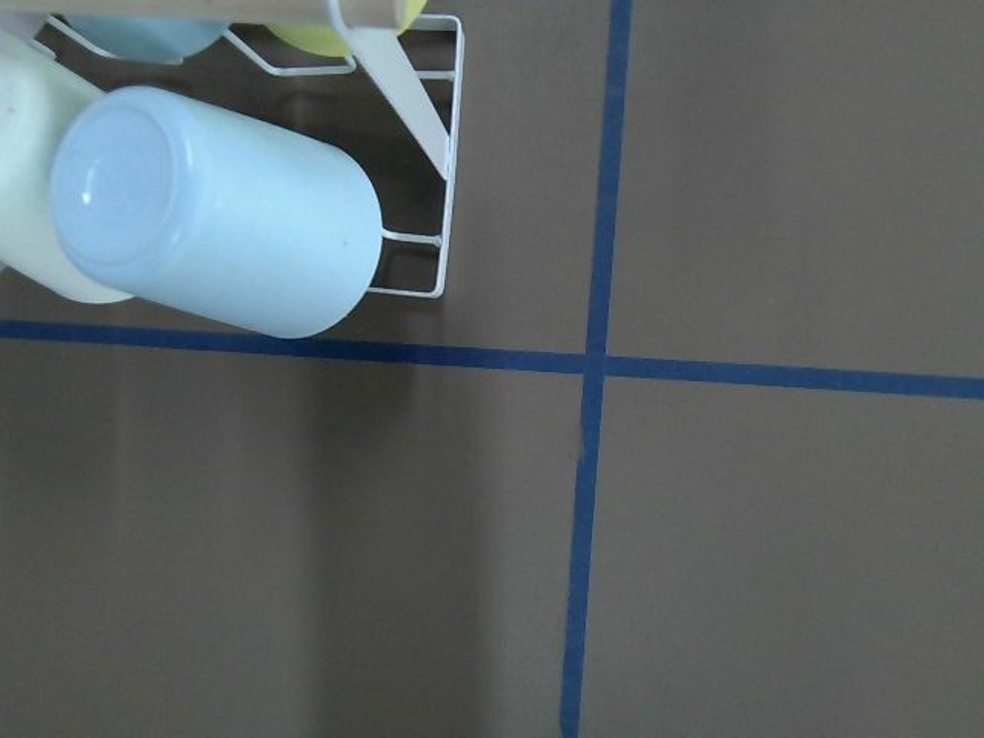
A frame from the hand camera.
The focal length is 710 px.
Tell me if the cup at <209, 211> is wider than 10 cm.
nope

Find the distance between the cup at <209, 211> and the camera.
192 mm

